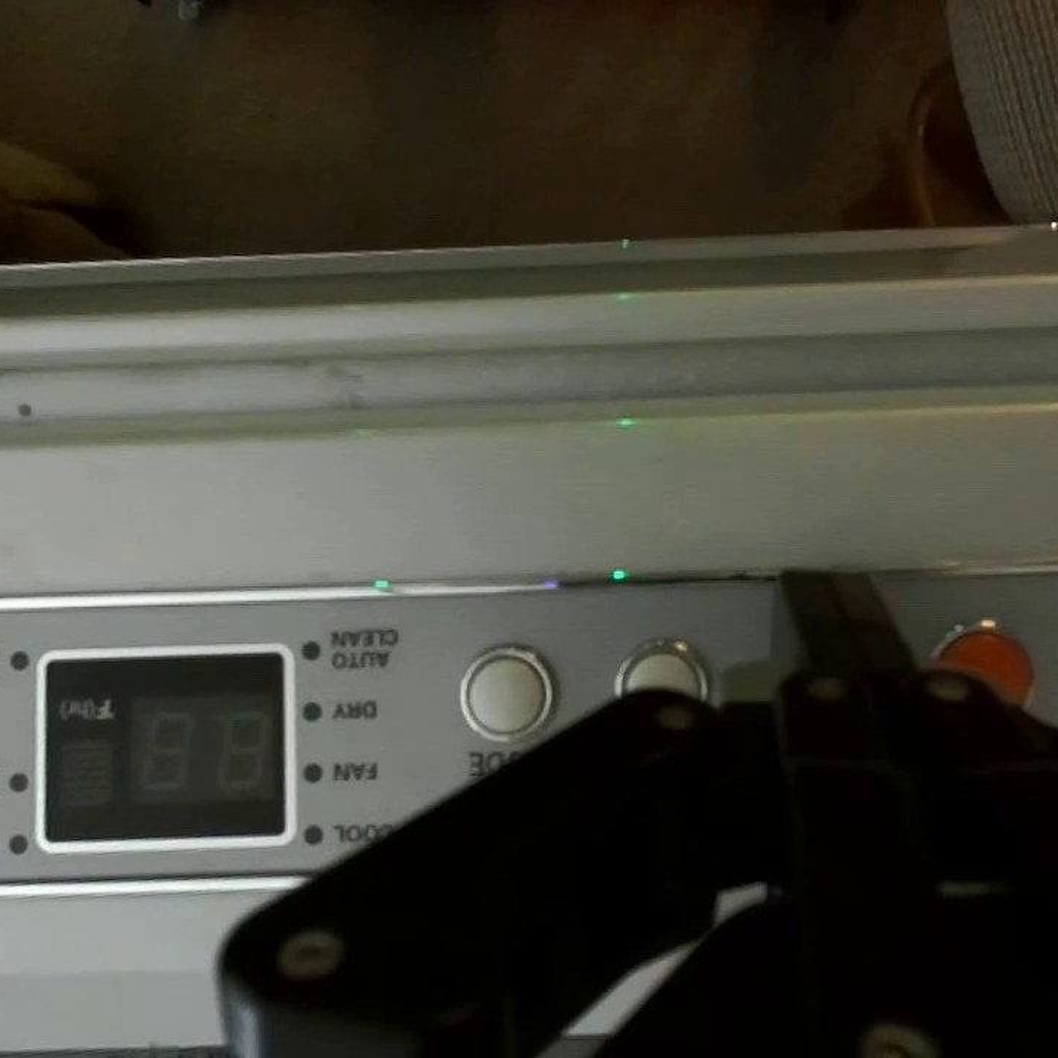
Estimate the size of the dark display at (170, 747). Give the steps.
Real span ~ 4.0 cm
Edges: (44, 750), (283, 745)
Span in pixels = sqrt((283 - 44)**2 + (750 - 745)**2) = 239 px
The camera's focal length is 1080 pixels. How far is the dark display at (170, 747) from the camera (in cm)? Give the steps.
Distance from the camera = focal length * real span / span in pixels = 1080 * 4.0 / 239 = 18.1 cm
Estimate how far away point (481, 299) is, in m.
0.191
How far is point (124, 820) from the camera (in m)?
0.178
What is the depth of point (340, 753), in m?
0.178
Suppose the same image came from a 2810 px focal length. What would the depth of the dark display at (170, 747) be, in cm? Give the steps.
Distance from the camera = focal length * real span / span in pixels = 2810 * 4.0 / 239 = 47.0 cm
